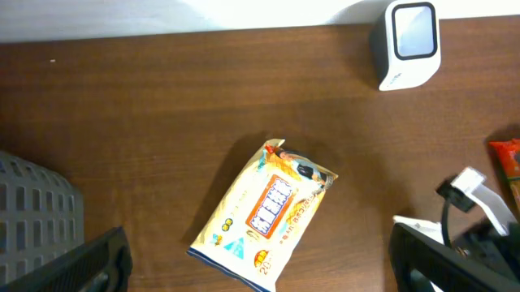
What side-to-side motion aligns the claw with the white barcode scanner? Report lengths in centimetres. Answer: right by 21.9
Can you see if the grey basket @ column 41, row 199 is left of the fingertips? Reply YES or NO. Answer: YES
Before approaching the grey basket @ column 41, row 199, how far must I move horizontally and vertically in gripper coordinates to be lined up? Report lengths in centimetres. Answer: left by 25.5, then down by 11.6
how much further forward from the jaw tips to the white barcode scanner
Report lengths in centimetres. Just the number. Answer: 36.7
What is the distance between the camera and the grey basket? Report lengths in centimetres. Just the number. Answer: 30.2
